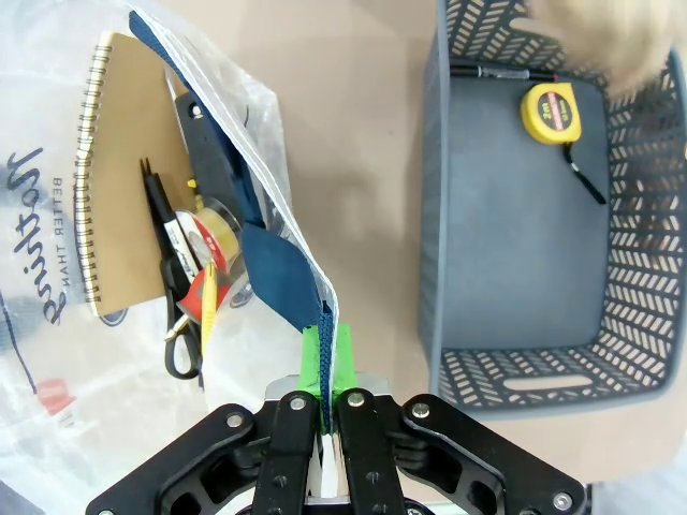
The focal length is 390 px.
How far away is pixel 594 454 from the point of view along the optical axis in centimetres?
37.9

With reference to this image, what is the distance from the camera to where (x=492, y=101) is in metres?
0.349

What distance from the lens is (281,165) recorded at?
0.357 m

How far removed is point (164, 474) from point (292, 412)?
0.126 ft

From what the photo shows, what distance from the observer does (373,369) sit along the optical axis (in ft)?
1.228

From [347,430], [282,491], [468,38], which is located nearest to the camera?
[282,491]

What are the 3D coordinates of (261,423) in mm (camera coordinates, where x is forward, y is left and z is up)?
(101, 23, -44)

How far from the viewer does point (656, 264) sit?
0.890ft

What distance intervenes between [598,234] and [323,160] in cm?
30.1

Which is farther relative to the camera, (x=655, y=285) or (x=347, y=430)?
(x=655, y=285)

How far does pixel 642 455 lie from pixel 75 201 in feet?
2.286

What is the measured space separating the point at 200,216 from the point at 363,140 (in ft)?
0.560

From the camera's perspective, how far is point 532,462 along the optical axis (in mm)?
75

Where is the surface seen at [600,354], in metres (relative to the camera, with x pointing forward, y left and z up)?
(0.339, -0.269, -0.094)

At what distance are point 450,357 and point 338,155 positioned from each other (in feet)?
0.720

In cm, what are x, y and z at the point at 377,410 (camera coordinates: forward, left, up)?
(10.4, -0.9, -4.1)

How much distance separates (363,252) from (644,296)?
0.914ft

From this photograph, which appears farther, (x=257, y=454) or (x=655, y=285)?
(x=655, y=285)

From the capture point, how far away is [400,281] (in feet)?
1.203

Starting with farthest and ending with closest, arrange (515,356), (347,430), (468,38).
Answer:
(515,356) > (468,38) > (347,430)

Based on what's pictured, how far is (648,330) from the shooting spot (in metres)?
0.274

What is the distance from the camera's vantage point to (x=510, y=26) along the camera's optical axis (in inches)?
10.09

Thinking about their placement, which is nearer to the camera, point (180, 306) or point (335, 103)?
point (180, 306)
